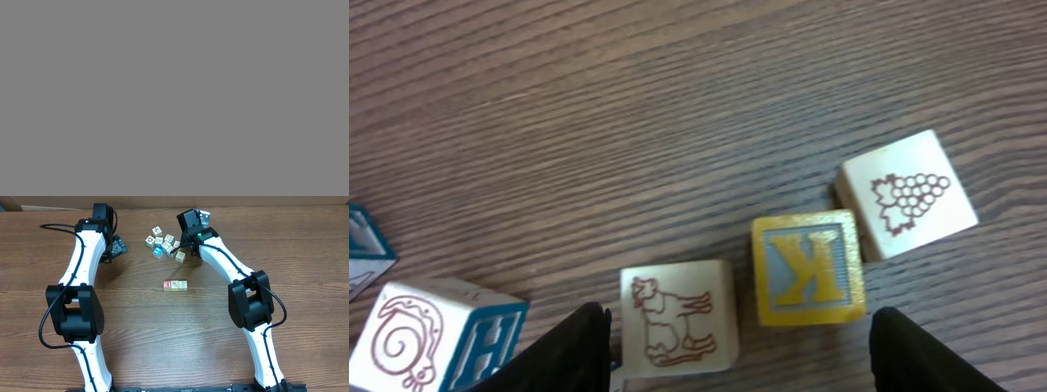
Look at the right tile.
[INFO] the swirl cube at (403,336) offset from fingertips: left 10.3cm, down 2.5cm and forward 2.0cm
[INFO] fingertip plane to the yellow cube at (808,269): 2.5cm
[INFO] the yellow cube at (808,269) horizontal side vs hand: right
